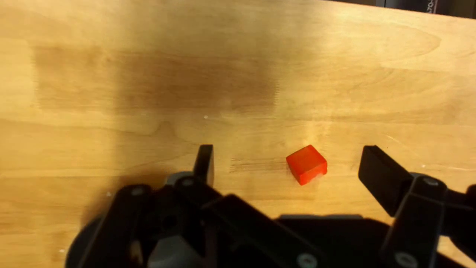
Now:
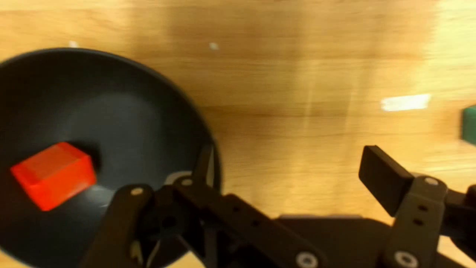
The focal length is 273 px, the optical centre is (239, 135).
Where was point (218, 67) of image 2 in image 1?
hidden
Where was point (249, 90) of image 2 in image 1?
hidden
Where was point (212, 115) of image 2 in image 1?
hidden
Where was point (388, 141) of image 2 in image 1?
hidden
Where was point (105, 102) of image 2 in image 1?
hidden
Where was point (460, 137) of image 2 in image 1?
hidden
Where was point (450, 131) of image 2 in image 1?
hidden
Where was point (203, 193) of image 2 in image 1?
on the gripper
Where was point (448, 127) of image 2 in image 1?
hidden
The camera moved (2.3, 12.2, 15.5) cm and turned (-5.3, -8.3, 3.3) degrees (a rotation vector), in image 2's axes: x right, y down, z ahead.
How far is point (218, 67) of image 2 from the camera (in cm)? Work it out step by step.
Match in image 1: hidden, so can't triangulate
Depth by eye ≈ 22.1 cm
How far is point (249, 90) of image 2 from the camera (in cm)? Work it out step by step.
Match in image 1: hidden, so can't triangulate
Depth by eye ≈ 23.0 cm
